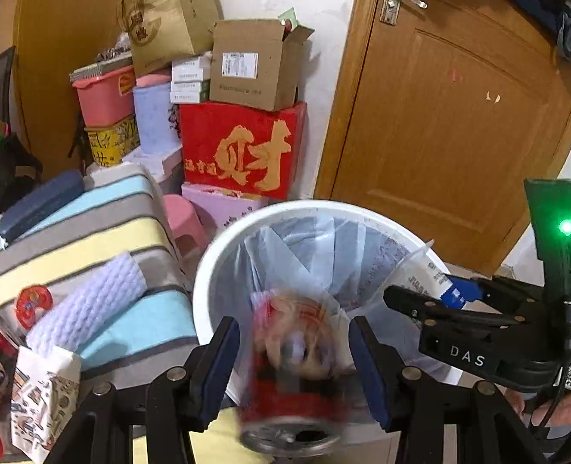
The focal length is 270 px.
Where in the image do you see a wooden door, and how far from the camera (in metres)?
(450,103), 0.625 metres

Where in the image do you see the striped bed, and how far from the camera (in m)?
[84,219], 0.242 m

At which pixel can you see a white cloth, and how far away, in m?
[84,301], 0.140 m

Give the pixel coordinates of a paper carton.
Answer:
(45,400)

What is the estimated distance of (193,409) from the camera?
6.0 cm

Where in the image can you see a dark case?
[41, 206]

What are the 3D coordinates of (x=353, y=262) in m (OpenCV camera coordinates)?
(0.084, 0.038, 0.319)

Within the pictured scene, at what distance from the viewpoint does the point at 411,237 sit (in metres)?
0.264

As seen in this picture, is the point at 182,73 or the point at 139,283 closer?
the point at 139,283

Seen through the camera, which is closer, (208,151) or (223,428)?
(223,428)

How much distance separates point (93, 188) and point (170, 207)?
1.676ft

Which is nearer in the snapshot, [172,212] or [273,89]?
[273,89]

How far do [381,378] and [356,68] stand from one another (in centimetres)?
82.4

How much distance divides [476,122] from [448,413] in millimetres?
897

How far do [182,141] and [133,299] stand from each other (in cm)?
78.0

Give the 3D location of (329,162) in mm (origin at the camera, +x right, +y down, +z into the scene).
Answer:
(150, -242, 893)

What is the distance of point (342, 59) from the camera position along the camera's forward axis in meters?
0.676

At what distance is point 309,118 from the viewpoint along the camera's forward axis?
84.1 centimetres

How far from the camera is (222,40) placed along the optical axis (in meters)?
0.594

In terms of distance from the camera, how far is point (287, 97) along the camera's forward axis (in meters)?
0.693

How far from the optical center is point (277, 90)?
25.00 inches

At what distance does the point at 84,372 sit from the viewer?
12.6cm

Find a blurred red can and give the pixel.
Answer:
(295, 382)
